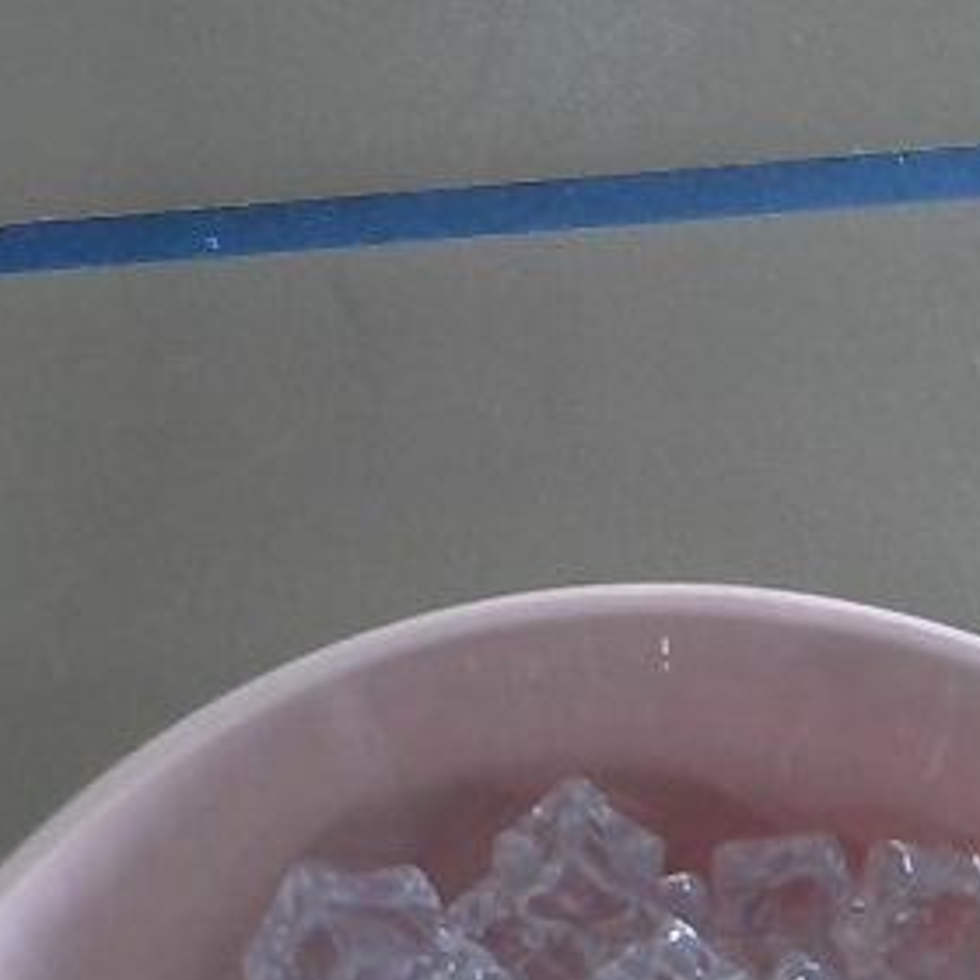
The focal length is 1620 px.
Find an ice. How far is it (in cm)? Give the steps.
Location: (775, 883)
Edges: (712, 904), (845, 904)
Size in pixels = 845 − 712 = 133 px
Physical size ≈ 1.8 cm
Distance from the camera = focal length × physical size / size in pixels = 1620 × 1.8 / 133 = 21.9 cm
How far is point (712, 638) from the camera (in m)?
0.189
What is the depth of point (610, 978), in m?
0.222
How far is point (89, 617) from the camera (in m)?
0.289
